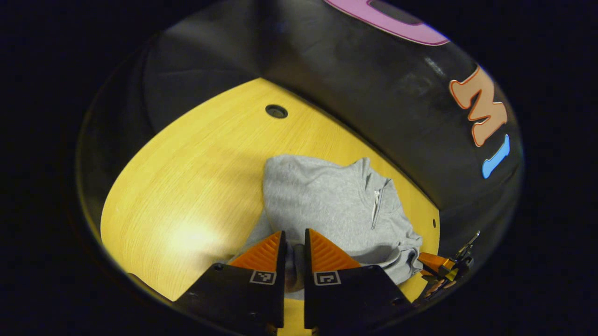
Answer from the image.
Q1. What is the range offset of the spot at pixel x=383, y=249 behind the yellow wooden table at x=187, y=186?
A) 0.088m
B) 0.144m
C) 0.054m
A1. C

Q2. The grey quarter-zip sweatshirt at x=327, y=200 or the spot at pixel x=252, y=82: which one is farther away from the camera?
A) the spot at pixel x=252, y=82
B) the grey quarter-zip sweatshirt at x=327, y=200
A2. A

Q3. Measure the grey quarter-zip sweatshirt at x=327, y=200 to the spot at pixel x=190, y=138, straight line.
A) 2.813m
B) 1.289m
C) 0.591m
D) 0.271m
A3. D

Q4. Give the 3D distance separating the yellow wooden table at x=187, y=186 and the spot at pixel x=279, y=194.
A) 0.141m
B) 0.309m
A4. A

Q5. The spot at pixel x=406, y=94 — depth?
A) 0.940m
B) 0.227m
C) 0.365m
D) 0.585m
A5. B

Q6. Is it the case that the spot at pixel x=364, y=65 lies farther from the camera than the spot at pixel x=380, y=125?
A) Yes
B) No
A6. B

